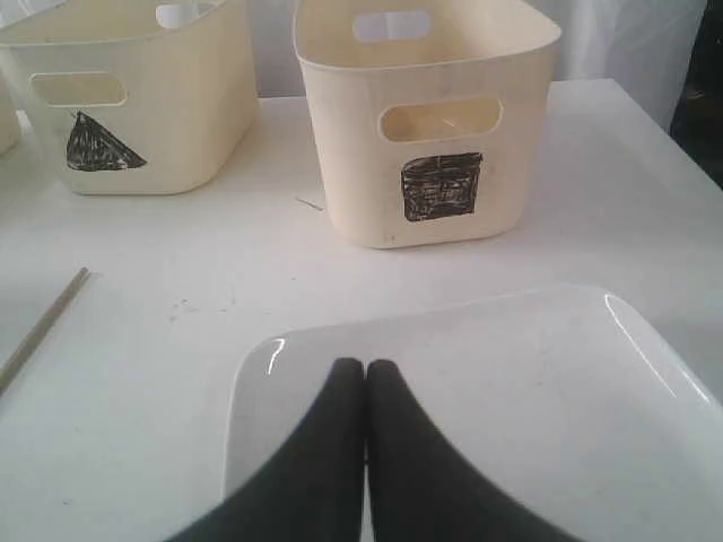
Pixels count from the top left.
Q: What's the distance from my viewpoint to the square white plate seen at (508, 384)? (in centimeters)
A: 32.5 centimeters.
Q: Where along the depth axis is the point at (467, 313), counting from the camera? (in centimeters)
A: 36.6 centimeters.
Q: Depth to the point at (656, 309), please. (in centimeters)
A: 36.6 centimeters.
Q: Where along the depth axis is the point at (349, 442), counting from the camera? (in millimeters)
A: 83 millimeters.
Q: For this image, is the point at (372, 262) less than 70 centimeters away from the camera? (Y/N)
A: Y.
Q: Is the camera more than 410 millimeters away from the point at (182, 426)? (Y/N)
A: N.
